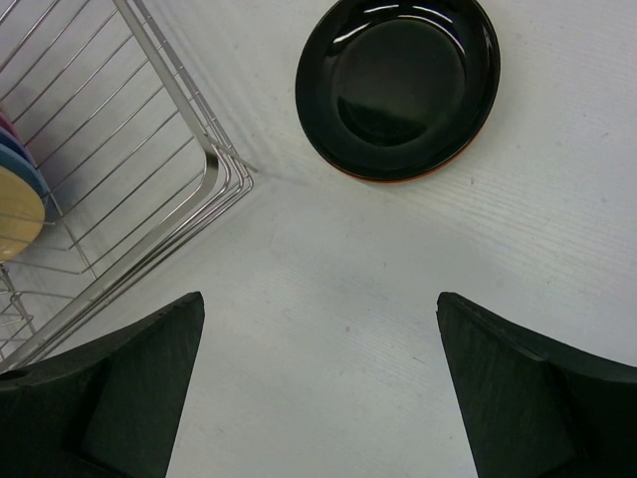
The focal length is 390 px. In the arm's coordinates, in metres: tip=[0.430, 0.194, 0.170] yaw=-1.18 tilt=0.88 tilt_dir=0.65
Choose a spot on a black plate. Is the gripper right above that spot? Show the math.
Black plate: pixel (399, 77)
Going straight down, the gripper lands at: (387, 269)
Offset right in the picture ≈ 0.015 m
Offset up in the picture ≈ 0.149 m
Picture right, in the arm's axes = (cos(yaw), sin(yaw)) = (cos(-1.18), sin(-1.18)) = (0.381, -0.925)
Picture up, in the arm's axes = (-sin(yaw), cos(yaw)) = (0.925, 0.381)
Move = offset right * picture right + offset up * picture up = 0.015 * (0.381, -0.925) + 0.149 * (0.925, 0.381) = (0.144, 0.043) m
Goal = tip + move = (0.430, 0.194) + (0.144, 0.043) = (0.574, 0.237) m
Distance to move = sqrt(0.144^2 + 0.043^2) = 0.150 m
Lined up (within 0.02 m)? 0.150 >= 0.02, so no
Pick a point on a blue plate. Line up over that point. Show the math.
Blue plate: pixel (12, 159)
Going straight down, the gripper lands at: (387, 269)
Offset right in the picture ≈ -0.320 m
Offset up in the picture ≈ 0.099 m
Picture right, in the arm's axes = (cos(yaw), sin(yaw)) = (cos(-1.18), sin(-1.18)) = (0.381, -0.925)
Picture up, in the arm's axes = (-sin(yaw), cos(yaw)) = (0.925, 0.381)
Move = offset right * picture right + offset up * picture up = -0.320 * (0.381, -0.925) + 0.099 * (0.925, 0.381) = (-0.030, 0.334) m
Goal = tip + move = (0.430, 0.194) + (-0.030, 0.334) = (0.400, 0.528) m
Distance to move = sqrt((-0.030)^2 + 0.334^2) = 0.335 m
Lined up before moving (within 0.02 m)? 0.335 >= 0.02, so no
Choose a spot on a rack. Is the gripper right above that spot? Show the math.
Rack: pixel (140, 164)
Going straight down, the gripper lands at: (387, 269)
Offset right in the picture ≈ -0.242 m
Offset up in the picture ≈ 0.102 m
Picture right, in the arm's axes = (cos(yaw), sin(yaw)) = (cos(-1.18), sin(-1.18)) = (0.381, -0.925)
Picture up, in the arm's axes = (-sin(yaw), cos(yaw)) = (0.925, 0.381)
Move = offset right * picture right + offset up * picture up = -0.242 * (0.381, -0.925) + 0.102 * (0.925, 0.381) = (0.002, 0.263) m
Goal = tip + move = (0.430, 0.194) + (0.002, 0.263) = (0.432, 0.457) m
Distance to move = sqrt(0.002^2 + 0.263^2) = 0.263 m
Lined up (within 0.02 m)? 0.263 >= 0.02, so no
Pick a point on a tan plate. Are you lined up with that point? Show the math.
Tan plate: pixel (21, 204)
Going straight down, the gripper lands at: (387, 269)
Offset right in the picture ≈ -0.324 m
Offset up in the picture ≈ 0.060 m
Picture right, in the arm's axes = (cos(yaw), sin(yaw)) = (cos(-1.18), sin(-1.18)) = (0.381, -0.925)
Picture up, in the arm's axes = (-sin(yaw), cos(yaw)) = (0.925, 0.381)
Move = offset right * picture right + offset up * picture up = -0.324 * (0.381, -0.925) + 0.060 * (0.925, 0.381) = (-0.068, 0.323) m
Goal = tip + move = (0.430, 0.194) + (-0.068, 0.323) = (0.362, 0.517) m
Distance to move = sqrt((-0.068)^2 + 0.323^2) = 0.330 m
Lined up (within 0.02 m)? 0.330 >= 0.02, so no
